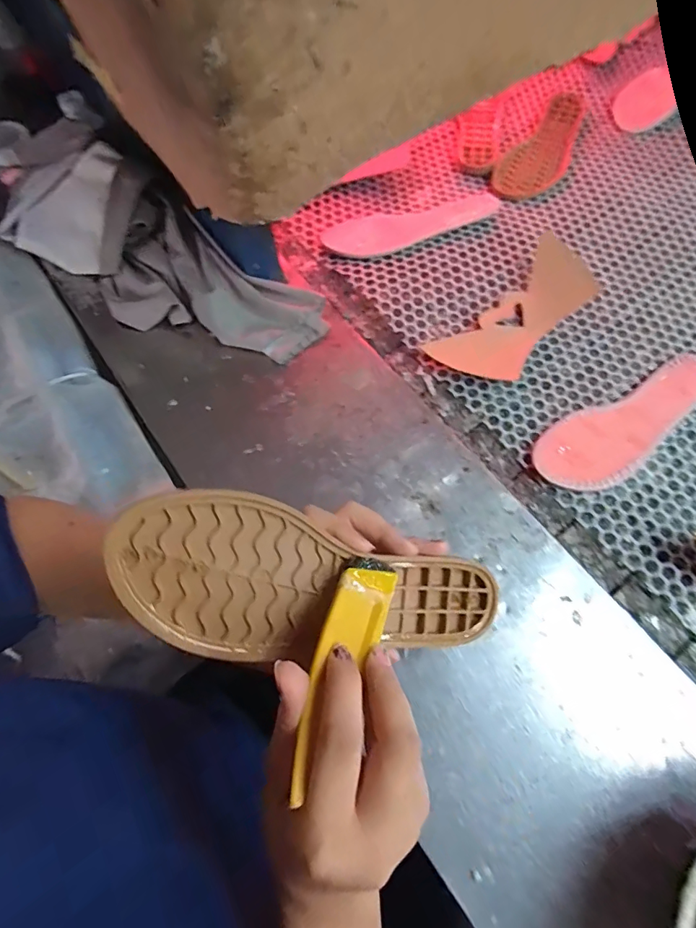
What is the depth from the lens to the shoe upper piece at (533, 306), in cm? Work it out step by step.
Edges: (457, 371), (581, 258)
Real span across the view ≈ 19.4 cm
Span in the image = √((581 - 457)² + (371 - 258)²) = 168 px
Focal length ≈ 450 px
Depth = focal length × real span / span in the image = 450 × 19.4 / 168 = 52.0 cm
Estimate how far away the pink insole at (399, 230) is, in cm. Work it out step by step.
Edges: (324, 246), (498, 211)
Real span across the view ≈ 23.3 cm
Span in the image = √((498 - 324)² + (246 - 211)²) = 177 px
Depth = focal length × real span / span in the image = 450 × 23.3 / 177 = 59.2 cm
